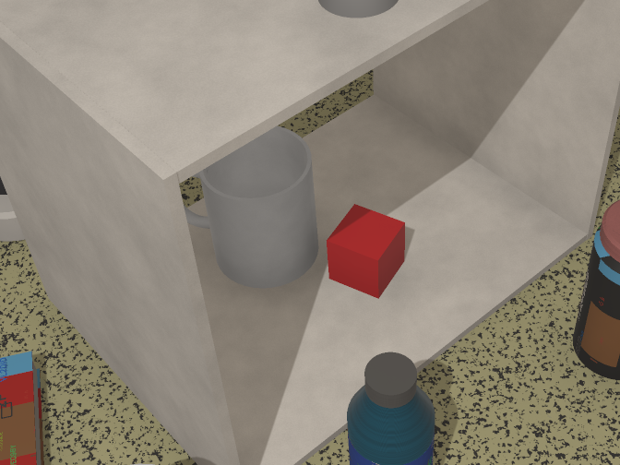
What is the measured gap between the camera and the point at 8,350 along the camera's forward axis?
2.540 feet

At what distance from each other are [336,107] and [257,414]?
356 millimetres

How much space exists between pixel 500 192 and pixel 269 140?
210 millimetres

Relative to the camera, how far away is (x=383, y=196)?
85.6 centimetres

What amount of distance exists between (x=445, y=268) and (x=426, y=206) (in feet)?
0.235

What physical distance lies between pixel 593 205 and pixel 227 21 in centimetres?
38.7

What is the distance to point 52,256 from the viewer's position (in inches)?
28.08

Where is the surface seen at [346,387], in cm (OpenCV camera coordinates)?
(2.7, 11.3, 72.2)

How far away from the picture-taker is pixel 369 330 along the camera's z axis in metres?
0.756

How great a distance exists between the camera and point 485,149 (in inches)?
33.81

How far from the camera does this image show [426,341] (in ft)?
2.447

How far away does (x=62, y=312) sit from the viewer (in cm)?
79.3

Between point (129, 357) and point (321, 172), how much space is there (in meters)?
0.277

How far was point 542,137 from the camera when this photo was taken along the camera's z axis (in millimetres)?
793

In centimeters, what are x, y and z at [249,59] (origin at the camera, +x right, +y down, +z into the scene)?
(-3.1, -8.8, 50.1)

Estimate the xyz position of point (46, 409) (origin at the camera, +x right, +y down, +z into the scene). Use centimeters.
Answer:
(-19.5, 13.1, 73.4)

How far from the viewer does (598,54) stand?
69.9cm
